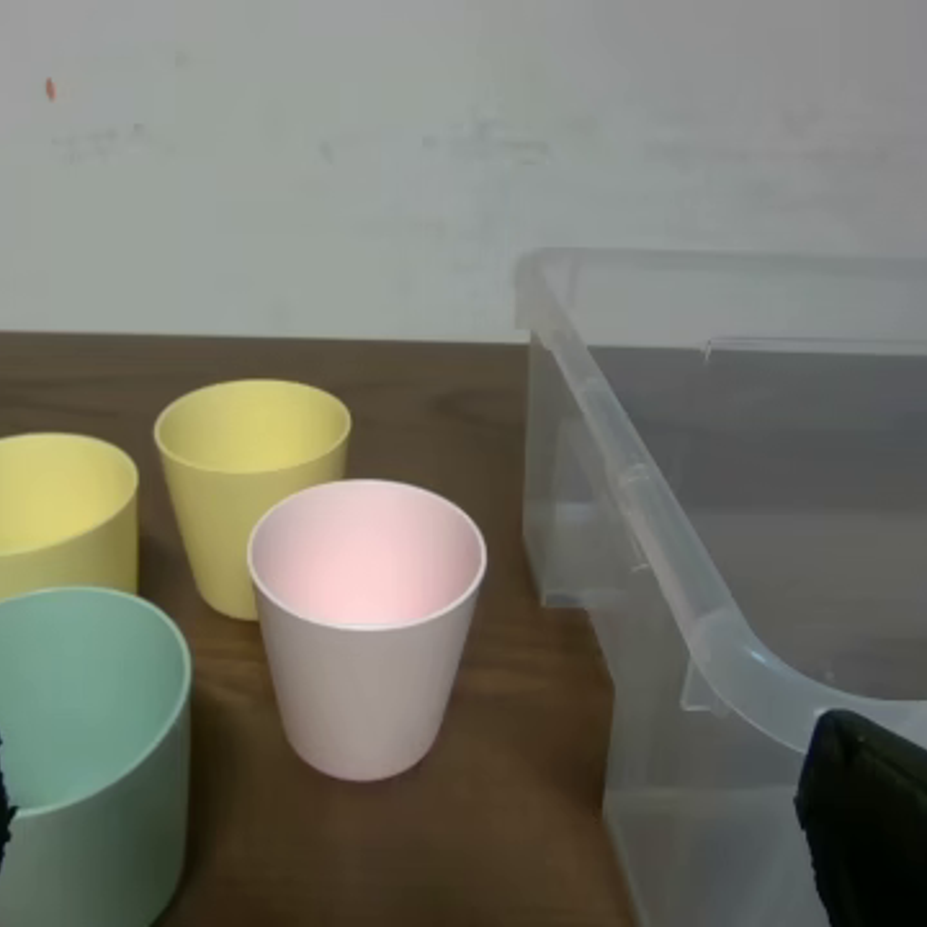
As seen in the photo, from the mint cup at (63, 668) the gripper is off to the right.
Left/right direction to push the pink cup at (366, 544) to the mint cup at (63, 668): left.
